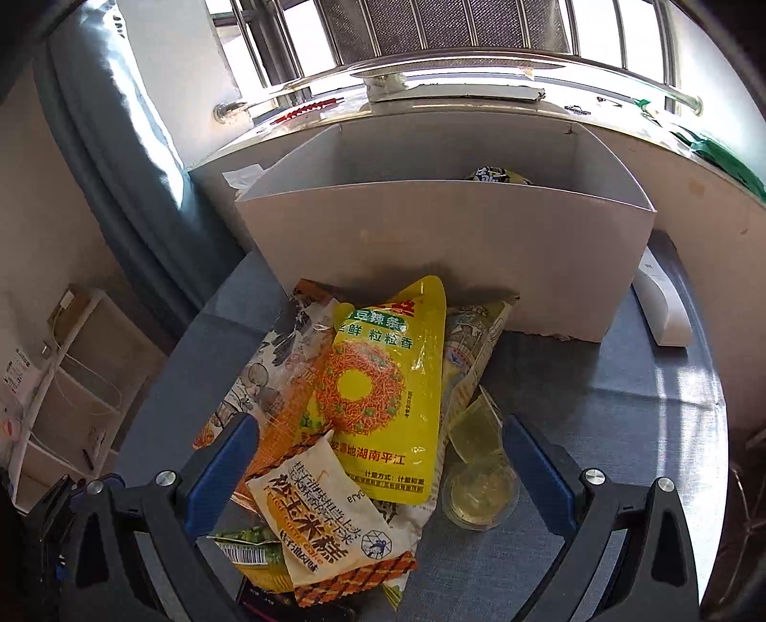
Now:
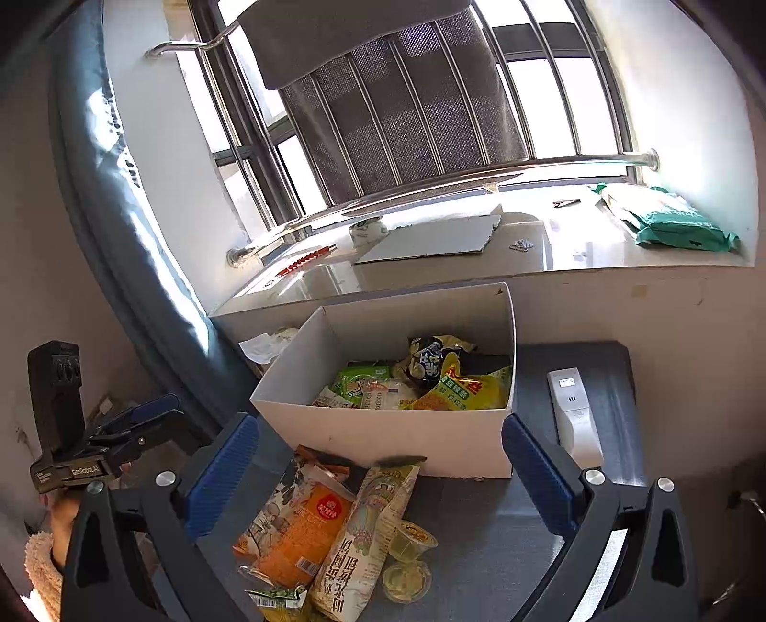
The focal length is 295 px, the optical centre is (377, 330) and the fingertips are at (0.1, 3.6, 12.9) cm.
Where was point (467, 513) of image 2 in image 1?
[556, 383]
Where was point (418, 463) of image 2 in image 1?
[510, 301]
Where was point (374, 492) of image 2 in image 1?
[452, 336]
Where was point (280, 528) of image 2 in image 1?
[269, 409]
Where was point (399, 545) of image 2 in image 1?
[470, 430]
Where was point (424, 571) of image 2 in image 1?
[509, 473]
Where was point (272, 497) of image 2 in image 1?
[257, 355]
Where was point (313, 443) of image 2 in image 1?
[325, 275]
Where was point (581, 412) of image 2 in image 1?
[664, 280]
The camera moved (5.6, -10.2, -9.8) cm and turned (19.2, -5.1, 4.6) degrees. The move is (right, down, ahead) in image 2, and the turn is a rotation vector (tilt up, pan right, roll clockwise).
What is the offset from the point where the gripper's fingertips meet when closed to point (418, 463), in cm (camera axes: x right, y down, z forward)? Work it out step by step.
Same point in image 1: (510, 301)
Lens distortion: small
With the camera's turn undone = (510, 301) rotated by (-19.2, 5.1, -4.6) degrees = (547, 390)
Parallax in x = 547 - 418 = 129 px
Pixels from centre = 547 - 377 = 170 px
Depth = (focal length * move right - pixels from centre * move ahead) / parallax = (295 * 5.6 - 170 * (-9.8)) / 129 = (1652 - (-1666)) / 129 = 3318 / 129 = 25.7 cm
Right of the camera ~ 3.9 cm
Down from the camera ~ 12.6 cm
From the fingertips = (right, down, depth) - fingertips = (3.9, 12.6, 25.7) - (0.1, 3.6, 12.9) = (3.8, 9.0, 12.8) cm
Is that point where the fingertips would close? no
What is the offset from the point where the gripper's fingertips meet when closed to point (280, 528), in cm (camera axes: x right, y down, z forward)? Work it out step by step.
Same point in image 1: (269, 409)
Lens distortion: too large to triangulate
Estimated depth ~ 24.4 cm
Right of the camera ~ -10.0 cm
Down from the camera ~ 20.6 cm
From the fingertips = (right, down, depth) - fingertips = (-10.0, 20.6, 24.4) - (0.1, 3.6, 12.9) = (-10.1, 17.0, 11.5) cm
Is that point where the fingertips would close? no
